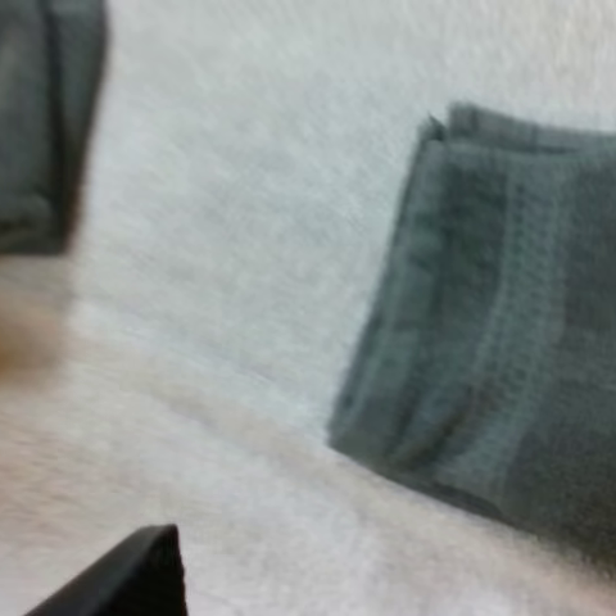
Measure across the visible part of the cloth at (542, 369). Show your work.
Actual span ≈ 15.5 cm
Opposite edges: (501, 518), (607, 136)
Span in the image = √((607 − 501)² + (518 − 136)²) = 396 px
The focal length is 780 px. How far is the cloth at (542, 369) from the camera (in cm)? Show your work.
Distance from the camera = focal length × actual span / span in the image = 780 × 15.5 / 396 = 30.5 cm
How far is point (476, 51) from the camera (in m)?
0.339
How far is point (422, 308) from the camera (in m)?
0.327
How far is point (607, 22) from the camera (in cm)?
31.5
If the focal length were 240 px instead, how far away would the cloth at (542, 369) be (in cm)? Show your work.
Distance from the camera = focal length × actual span / span in the image = 240 × 15.5 / 396 = 9.4 cm
